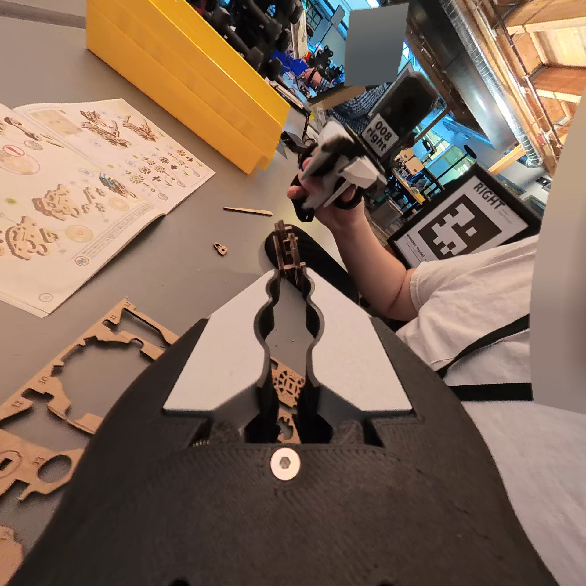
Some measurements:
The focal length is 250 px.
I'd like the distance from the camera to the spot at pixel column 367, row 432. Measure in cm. Maybe 6.2 centimetres.
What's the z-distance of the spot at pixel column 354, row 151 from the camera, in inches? 10.6 inches or so.
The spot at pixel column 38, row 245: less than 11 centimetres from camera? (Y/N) N
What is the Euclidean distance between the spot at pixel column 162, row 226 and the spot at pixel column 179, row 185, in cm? Just about 8.1 centimetres.
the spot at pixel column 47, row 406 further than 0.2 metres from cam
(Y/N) N
